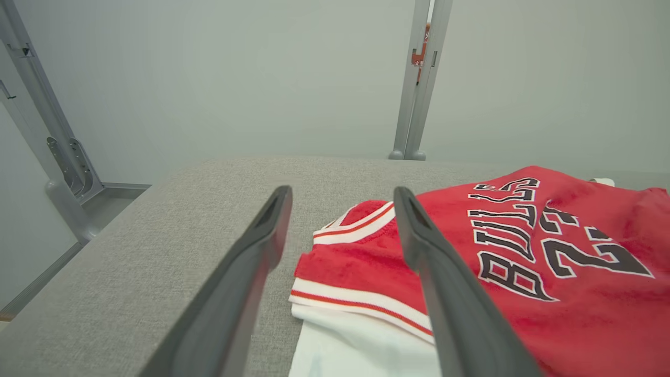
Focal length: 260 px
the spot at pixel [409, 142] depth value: 712 mm
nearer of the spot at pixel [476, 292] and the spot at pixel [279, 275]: the spot at pixel [476, 292]
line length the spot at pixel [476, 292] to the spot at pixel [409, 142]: 685 mm
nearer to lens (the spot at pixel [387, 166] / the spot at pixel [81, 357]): the spot at pixel [81, 357]
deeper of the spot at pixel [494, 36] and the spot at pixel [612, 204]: the spot at pixel [494, 36]
